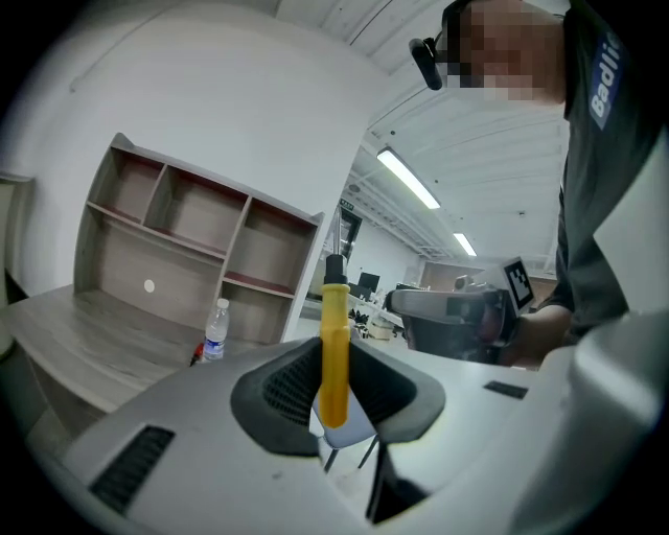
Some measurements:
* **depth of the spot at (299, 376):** 2.9 in
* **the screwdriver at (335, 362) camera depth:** 3.7 in
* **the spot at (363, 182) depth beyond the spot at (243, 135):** 82.8 in
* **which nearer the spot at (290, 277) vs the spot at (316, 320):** the spot at (290, 277)
